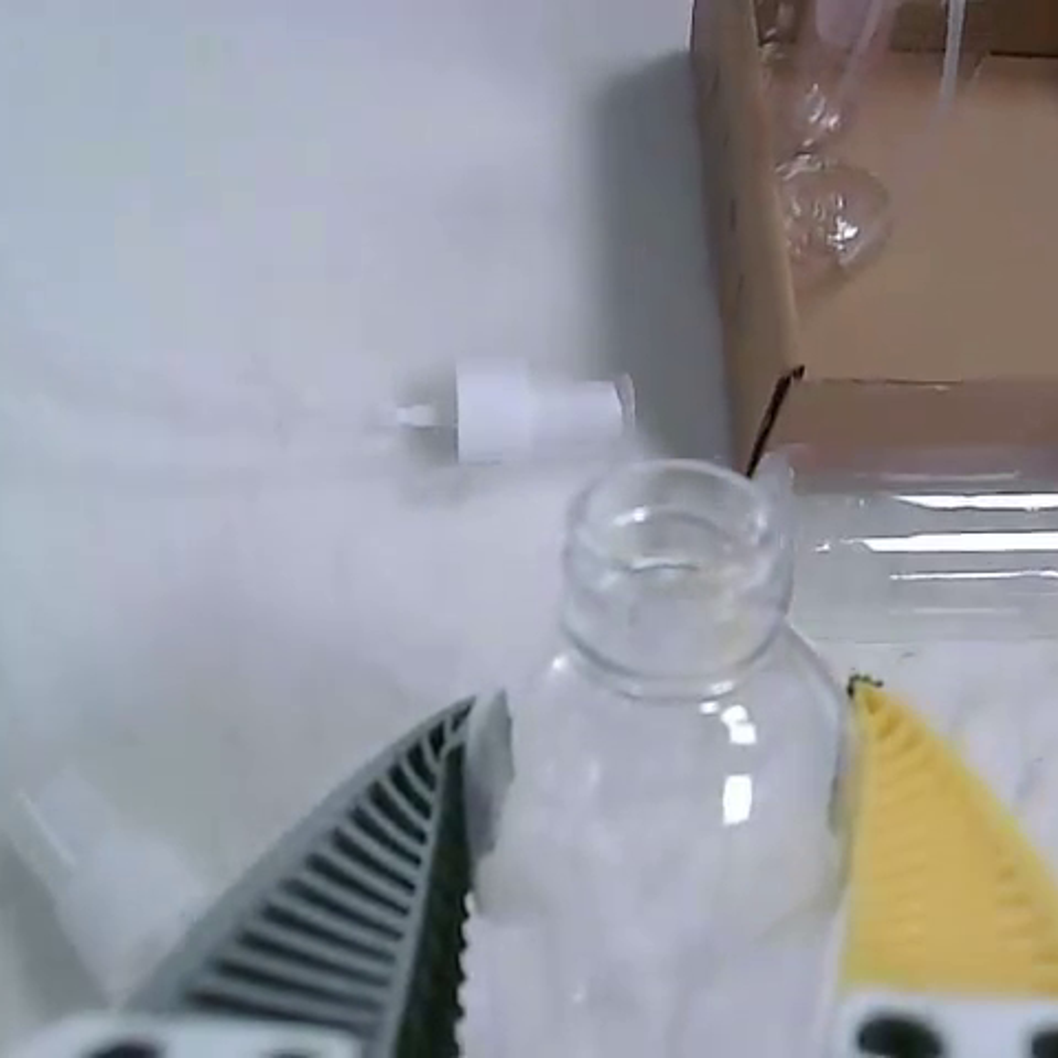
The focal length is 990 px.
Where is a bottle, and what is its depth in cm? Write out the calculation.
Position in the image: (984, 541)
Edges: (1015, 453), (1018, 636)
Apparent span = √((1018 - 1015)² + (636 - 453)²) = 183 px
Actual span ≈ 4.3 cm
Depth = focal length · actual span / apparent span = 990 · 4.3 / 183 = 23.3 cm
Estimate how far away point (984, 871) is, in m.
0.09
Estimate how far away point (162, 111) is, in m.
0.28
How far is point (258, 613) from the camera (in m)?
0.22
